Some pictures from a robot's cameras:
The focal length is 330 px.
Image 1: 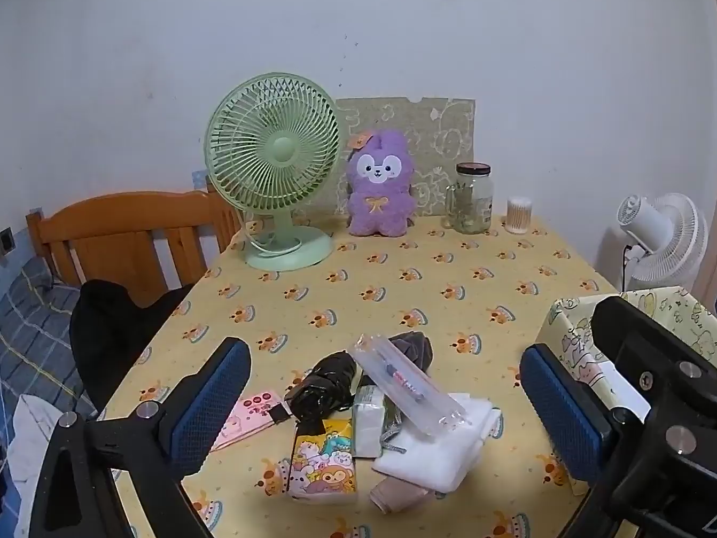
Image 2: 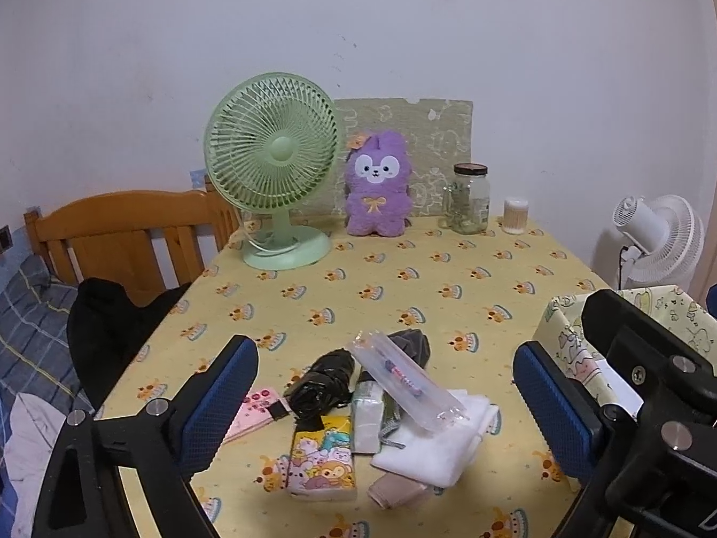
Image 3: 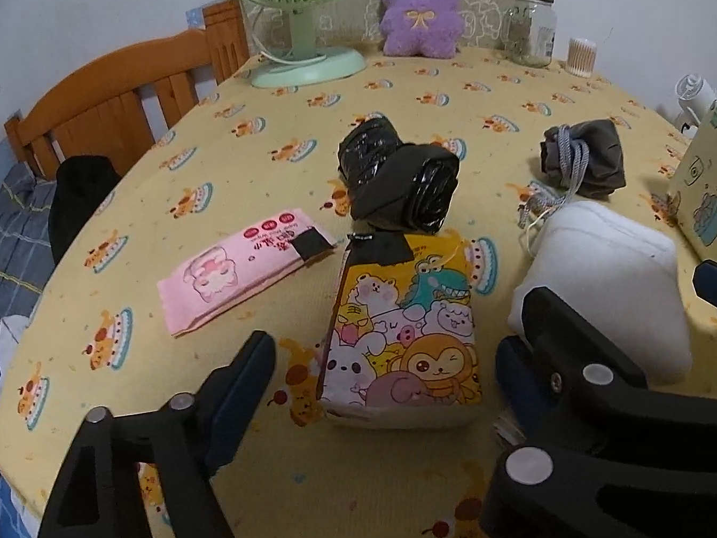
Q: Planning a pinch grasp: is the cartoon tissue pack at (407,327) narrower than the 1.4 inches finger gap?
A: no
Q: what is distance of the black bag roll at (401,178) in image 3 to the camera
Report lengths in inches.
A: From where the picture was taken, the black bag roll at (401,178) in image 3 is about 5.6 inches away.
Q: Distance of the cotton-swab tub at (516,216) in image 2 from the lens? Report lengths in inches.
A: Seen from the camera, the cotton-swab tub at (516,216) in image 2 lies at a depth of 26.2 inches.
